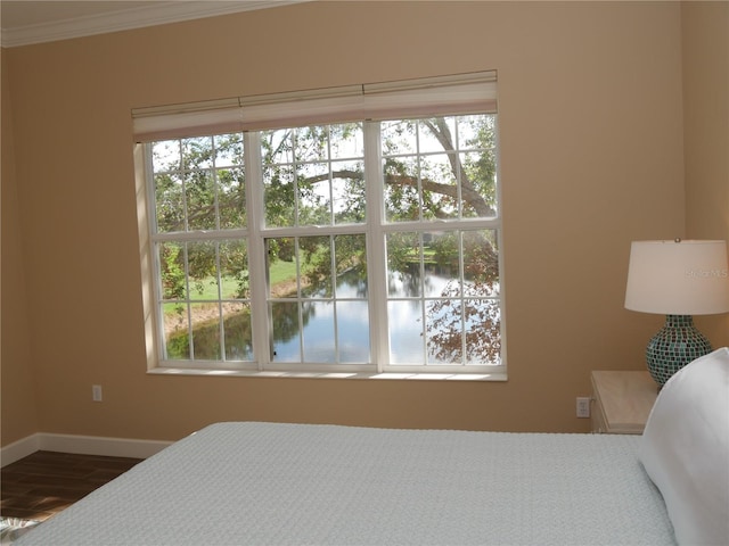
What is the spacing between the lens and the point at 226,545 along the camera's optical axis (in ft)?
4.69

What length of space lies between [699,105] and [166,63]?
3066mm

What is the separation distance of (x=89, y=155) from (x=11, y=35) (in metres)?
0.97

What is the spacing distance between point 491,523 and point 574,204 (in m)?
2.34

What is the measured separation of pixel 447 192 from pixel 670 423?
243 cm

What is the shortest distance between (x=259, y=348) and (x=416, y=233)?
4.11ft

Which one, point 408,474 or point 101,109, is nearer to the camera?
point 408,474

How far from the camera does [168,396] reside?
423cm

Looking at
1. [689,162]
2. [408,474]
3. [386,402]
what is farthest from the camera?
[386,402]

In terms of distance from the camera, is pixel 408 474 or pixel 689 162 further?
pixel 689 162

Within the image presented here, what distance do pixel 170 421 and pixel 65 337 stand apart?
0.98 metres

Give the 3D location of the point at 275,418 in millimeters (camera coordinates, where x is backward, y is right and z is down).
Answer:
(-4023, -561, 912)

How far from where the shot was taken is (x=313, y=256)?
13.2ft

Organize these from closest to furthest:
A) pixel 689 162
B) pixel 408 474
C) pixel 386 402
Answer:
pixel 408 474 < pixel 689 162 < pixel 386 402

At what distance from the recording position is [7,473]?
13.5 ft

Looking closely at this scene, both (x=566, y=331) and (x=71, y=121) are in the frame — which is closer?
(x=566, y=331)

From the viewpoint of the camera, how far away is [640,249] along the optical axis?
8.43 ft

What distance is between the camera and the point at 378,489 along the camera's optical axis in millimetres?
1706

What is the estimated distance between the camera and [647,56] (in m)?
3.30

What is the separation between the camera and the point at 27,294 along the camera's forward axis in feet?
14.8

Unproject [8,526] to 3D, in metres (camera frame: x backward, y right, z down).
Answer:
(-2.15, -1.20, 0.85)

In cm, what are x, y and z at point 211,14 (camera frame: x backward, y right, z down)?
(-394, -94, -159)

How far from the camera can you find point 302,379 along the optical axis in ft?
13.0
